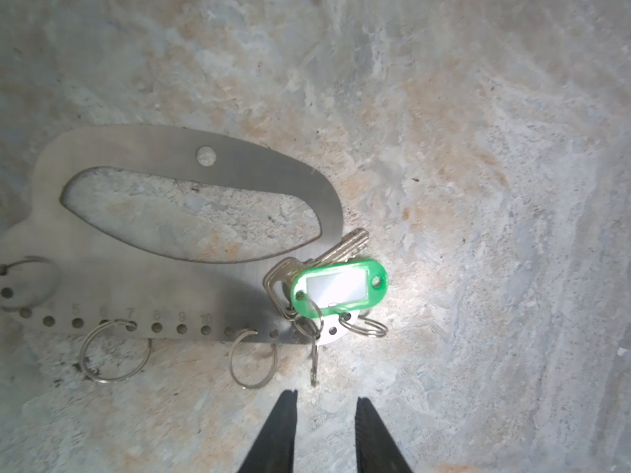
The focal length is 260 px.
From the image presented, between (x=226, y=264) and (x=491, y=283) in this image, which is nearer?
(x=226, y=264)

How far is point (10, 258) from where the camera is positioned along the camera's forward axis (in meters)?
0.109

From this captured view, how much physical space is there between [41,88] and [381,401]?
0.197 m

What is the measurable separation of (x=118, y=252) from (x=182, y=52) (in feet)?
0.264

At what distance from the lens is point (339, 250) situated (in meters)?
0.126

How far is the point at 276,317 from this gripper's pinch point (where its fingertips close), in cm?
4.4

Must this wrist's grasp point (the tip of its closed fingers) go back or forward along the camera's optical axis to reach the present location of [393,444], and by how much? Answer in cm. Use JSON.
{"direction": "back", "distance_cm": 2.3}

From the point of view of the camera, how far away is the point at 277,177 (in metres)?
0.120

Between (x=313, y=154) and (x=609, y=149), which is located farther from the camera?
(x=609, y=149)

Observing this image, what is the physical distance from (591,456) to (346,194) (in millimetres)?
238

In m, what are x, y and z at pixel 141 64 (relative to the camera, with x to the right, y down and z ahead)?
(-0.068, -0.063, 0.110)

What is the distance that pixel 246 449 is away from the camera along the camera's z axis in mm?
131

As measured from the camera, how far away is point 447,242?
0.445 feet

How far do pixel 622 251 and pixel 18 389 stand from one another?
12.54 inches

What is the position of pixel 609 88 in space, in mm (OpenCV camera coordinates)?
(156, -73, 140)

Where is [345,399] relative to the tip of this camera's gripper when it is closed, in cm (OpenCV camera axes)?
(1.4, 2.5, 4.5)

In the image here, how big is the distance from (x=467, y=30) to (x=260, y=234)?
0.431 feet

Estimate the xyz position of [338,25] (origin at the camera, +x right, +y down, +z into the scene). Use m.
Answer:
(0.010, -0.084, 0.118)

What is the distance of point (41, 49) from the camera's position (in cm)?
10.5

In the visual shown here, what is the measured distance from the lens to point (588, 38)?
136 mm

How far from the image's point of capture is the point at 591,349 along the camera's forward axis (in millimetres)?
157

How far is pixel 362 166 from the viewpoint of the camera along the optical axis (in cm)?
12.6

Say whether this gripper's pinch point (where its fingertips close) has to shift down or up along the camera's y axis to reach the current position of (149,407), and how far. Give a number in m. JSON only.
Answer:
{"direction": "down", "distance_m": 0.019}

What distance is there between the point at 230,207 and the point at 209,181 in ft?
0.044
